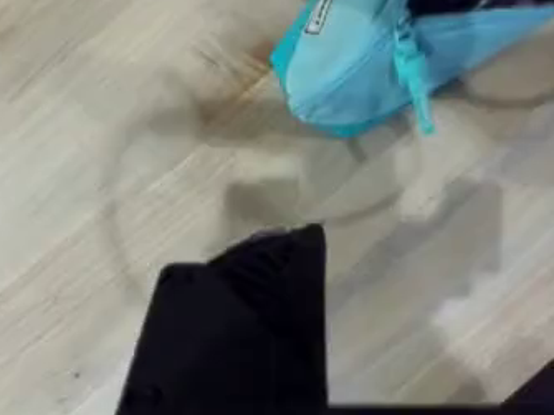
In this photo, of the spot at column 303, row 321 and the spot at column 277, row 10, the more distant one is the spot at column 277, row 10.
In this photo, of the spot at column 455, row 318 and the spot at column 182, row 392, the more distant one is the spot at column 455, row 318.
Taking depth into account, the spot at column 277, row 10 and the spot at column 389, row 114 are 104 millimetres apart.
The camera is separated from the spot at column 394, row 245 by 418 millimetres.
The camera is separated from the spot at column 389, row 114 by 411 millimetres.
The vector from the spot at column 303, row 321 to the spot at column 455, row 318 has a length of 248 millimetres.
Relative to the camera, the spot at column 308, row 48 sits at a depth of 364 millimetres.
